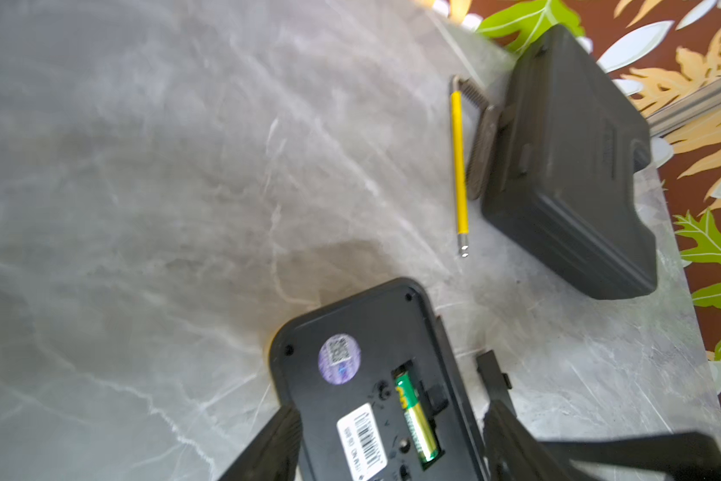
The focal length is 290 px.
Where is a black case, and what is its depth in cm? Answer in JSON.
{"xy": [572, 149], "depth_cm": 26.3}
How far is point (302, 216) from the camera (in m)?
0.199
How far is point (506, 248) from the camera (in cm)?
28.9
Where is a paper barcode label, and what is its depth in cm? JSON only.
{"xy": [357, 429], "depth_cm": 15.1}
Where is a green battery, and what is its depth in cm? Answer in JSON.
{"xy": [420, 429], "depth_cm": 16.8}
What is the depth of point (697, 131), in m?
0.531
